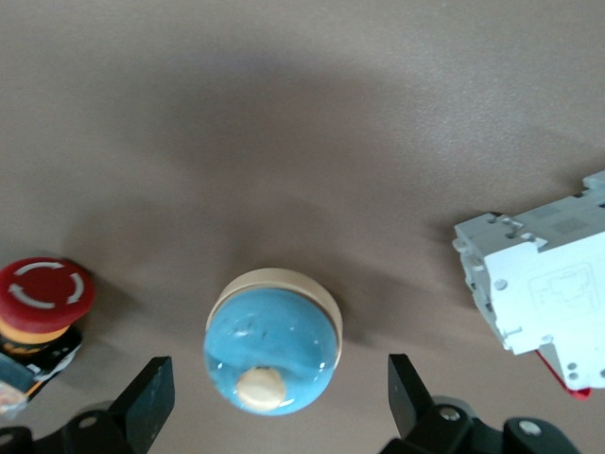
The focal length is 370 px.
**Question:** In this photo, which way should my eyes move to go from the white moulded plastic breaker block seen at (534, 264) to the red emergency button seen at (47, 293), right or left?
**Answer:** Left.

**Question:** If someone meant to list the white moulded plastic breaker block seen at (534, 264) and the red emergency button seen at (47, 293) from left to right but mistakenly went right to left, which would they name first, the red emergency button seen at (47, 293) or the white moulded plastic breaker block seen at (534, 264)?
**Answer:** The white moulded plastic breaker block.

